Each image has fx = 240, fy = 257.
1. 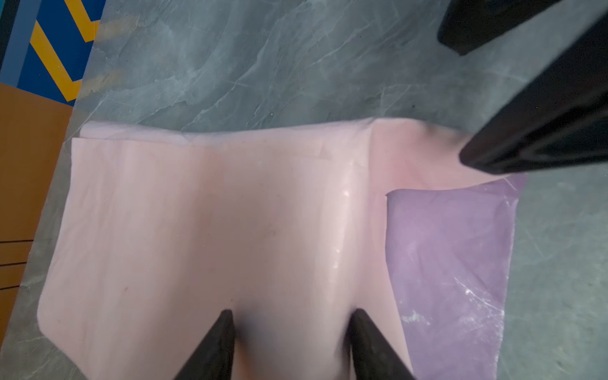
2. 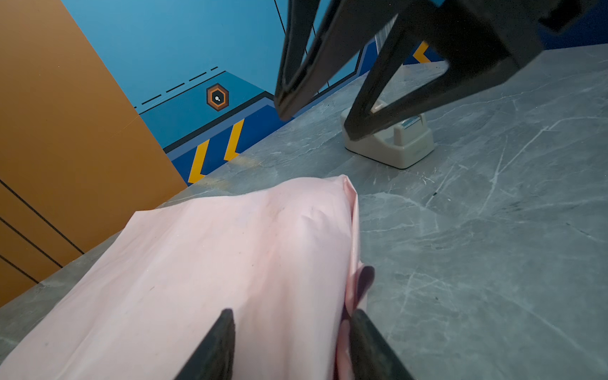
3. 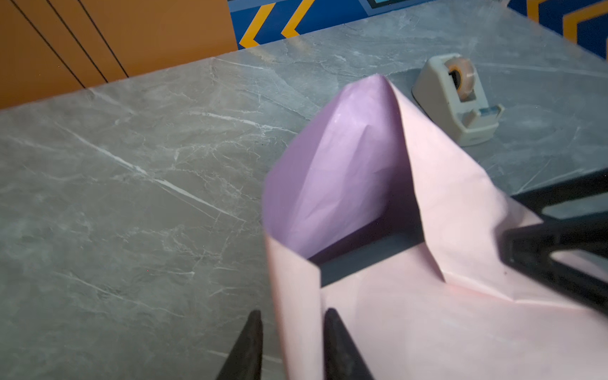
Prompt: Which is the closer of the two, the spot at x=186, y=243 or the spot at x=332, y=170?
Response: the spot at x=332, y=170

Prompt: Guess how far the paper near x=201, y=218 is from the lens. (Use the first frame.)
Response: 10.6 centimeters

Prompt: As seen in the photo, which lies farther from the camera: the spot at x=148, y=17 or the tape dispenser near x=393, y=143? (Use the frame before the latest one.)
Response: the spot at x=148, y=17

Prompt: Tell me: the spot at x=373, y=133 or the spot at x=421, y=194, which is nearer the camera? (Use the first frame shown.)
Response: the spot at x=373, y=133

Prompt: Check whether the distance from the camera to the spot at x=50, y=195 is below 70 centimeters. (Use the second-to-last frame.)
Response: yes

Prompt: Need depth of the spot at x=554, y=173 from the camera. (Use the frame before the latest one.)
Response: 20.8 centimeters

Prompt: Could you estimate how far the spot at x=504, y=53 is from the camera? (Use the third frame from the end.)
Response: 13.3 centimeters

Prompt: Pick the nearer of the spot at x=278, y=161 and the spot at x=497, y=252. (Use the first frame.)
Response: the spot at x=278, y=161

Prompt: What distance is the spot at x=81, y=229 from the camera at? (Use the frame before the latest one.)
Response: 39.2 centimeters

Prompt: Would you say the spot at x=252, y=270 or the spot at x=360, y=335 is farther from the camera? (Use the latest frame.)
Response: the spot at x=252, y=270

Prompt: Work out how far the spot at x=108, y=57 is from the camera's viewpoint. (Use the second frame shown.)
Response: 35.5 centimeters

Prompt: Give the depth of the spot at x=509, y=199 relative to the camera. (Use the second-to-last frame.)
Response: 20.3 centimeters

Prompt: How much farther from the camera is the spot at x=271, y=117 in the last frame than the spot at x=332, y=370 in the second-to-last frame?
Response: 26.0 centimeters

